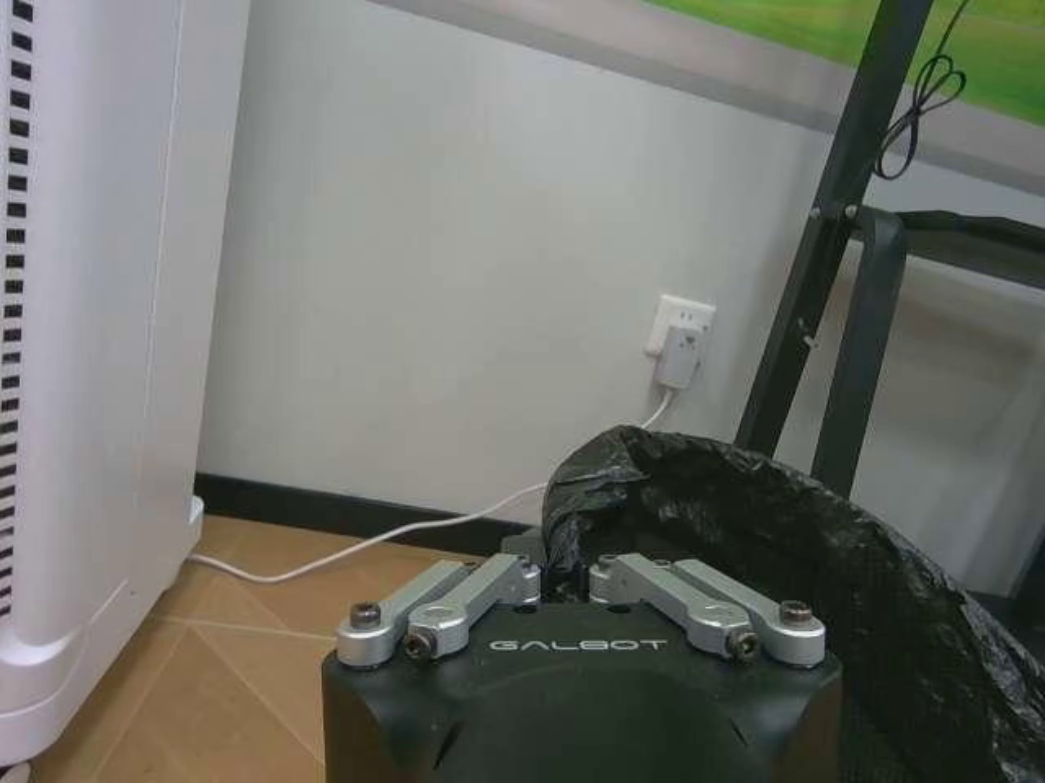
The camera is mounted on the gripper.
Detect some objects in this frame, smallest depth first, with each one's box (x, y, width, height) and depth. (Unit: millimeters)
white air purifier: [0, 0, 248, 767]; 366 mm
black metal rack: [735, 0, 310, 630]; 651 mm
black cable: [874, 0, 96, 181]; 786 mm
white power plug: [655, 325, 52, 65]; 877 mm
white wall outlet: [645, 295, 72, 62]; 888 mm

